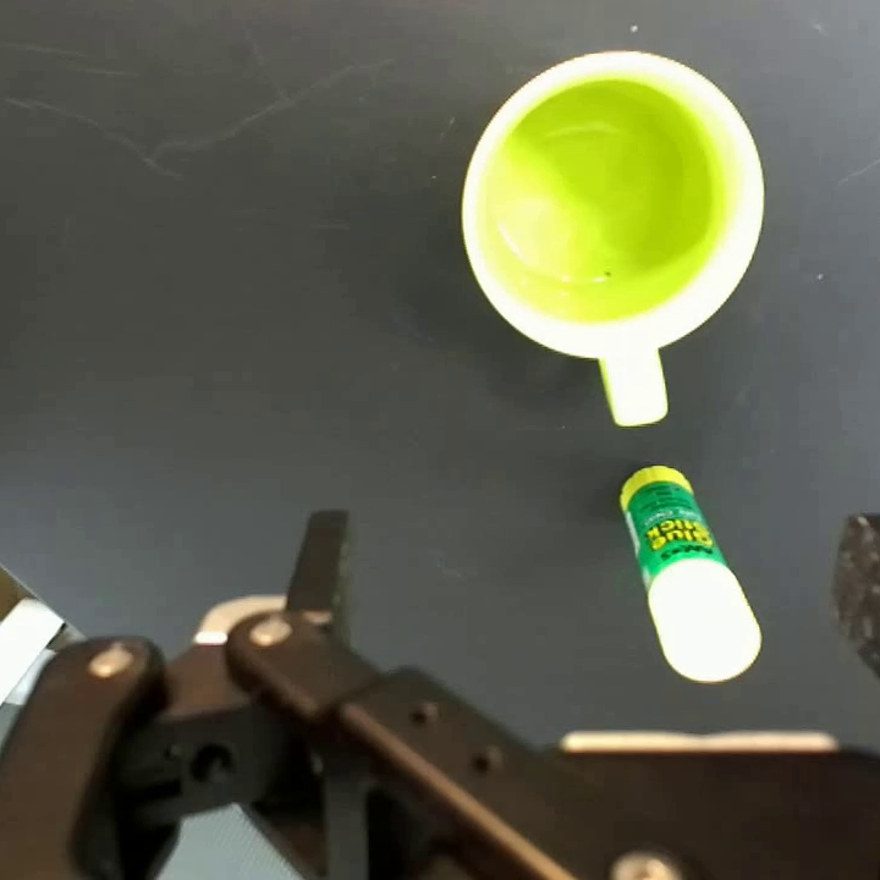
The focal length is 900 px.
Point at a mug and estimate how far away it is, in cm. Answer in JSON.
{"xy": [606, 207], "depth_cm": 34.4}
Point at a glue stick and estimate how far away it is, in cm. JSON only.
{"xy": [672, 551], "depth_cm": 31.6}
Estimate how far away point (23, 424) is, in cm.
40.2
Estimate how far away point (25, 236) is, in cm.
37.0
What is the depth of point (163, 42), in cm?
33.9
